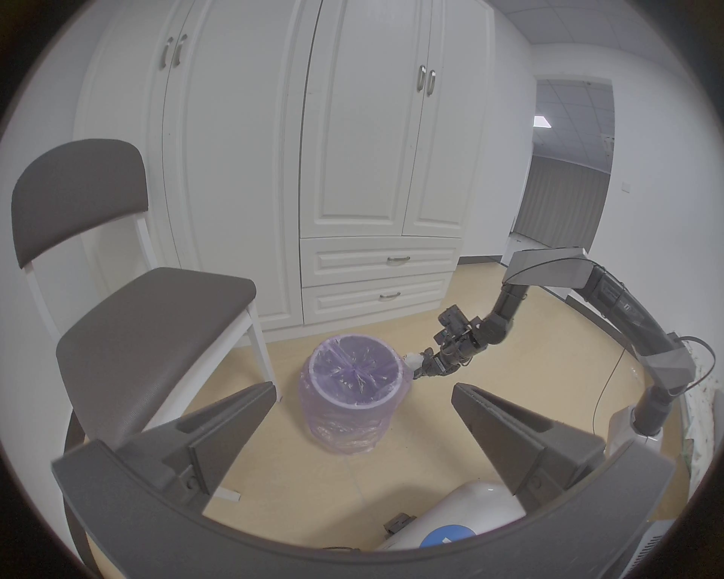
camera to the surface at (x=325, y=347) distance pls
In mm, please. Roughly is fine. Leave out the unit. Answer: 510
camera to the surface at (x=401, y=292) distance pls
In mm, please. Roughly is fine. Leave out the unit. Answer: 931
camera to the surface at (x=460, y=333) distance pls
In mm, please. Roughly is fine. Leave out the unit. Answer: 419
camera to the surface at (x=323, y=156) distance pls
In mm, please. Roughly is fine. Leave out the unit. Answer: 504
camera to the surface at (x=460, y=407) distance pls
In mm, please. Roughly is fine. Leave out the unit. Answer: 76
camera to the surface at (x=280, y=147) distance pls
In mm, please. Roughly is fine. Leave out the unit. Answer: 445
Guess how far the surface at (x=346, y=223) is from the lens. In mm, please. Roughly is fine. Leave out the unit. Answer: 646
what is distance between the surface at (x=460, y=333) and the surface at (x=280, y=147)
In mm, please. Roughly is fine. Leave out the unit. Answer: 673
